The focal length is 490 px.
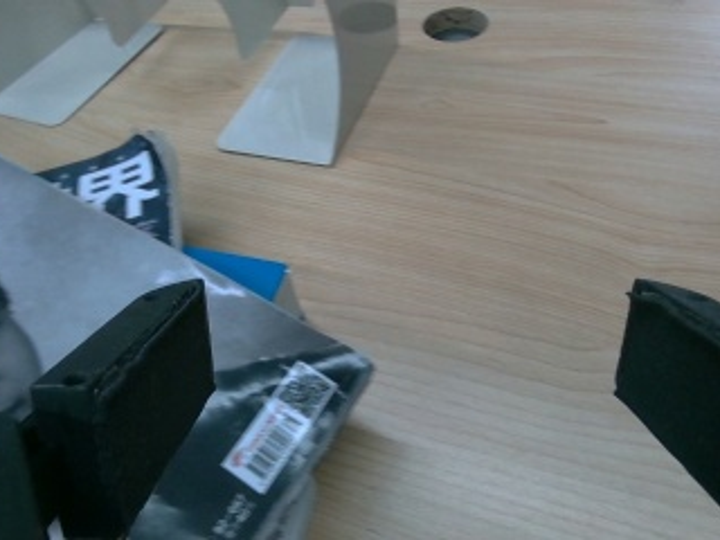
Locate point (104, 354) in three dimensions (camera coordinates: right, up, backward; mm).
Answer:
(-35, -12, -68)

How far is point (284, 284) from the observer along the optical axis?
7.91 inches

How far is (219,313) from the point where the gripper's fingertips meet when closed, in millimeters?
84

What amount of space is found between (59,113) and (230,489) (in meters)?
0.341

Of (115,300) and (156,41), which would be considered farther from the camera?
(156,41)

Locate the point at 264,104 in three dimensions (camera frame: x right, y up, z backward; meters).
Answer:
(-0.065, 0.113, -0.334)

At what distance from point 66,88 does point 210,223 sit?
211 mm

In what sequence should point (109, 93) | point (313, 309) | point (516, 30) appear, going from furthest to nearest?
point (109, 93) > point (516, 30) > point (313, 309)

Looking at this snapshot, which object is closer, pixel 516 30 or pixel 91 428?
pixel 91 428

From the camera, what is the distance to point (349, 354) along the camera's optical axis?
15.9cm

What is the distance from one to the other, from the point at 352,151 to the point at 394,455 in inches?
7.05

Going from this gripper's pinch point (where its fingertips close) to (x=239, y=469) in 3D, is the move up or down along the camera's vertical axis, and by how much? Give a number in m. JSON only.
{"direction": "down", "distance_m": 0.051}

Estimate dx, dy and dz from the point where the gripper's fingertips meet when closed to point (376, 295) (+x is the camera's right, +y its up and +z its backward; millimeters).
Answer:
(-3, -6, -123)

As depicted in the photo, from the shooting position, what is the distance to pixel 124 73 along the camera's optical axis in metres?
0.387

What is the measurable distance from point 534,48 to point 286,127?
179 millimetres

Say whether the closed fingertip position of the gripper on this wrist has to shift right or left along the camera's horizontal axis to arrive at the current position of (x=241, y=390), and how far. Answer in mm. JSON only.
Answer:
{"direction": "left", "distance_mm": 48}

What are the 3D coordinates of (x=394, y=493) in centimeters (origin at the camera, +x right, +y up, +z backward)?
(1.3, -8.4, -18.4)

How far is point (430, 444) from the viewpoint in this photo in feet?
0.630

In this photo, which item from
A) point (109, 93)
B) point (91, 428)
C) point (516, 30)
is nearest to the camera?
point (91, 428)

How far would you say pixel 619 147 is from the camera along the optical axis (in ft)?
0.882

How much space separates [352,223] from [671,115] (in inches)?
7.74

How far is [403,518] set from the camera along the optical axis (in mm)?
178

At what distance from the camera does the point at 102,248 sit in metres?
0.198

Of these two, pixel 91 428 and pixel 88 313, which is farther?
pixel 88 313

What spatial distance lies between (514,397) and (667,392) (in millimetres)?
122

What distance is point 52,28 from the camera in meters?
0.410

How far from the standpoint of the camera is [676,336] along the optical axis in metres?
0.078
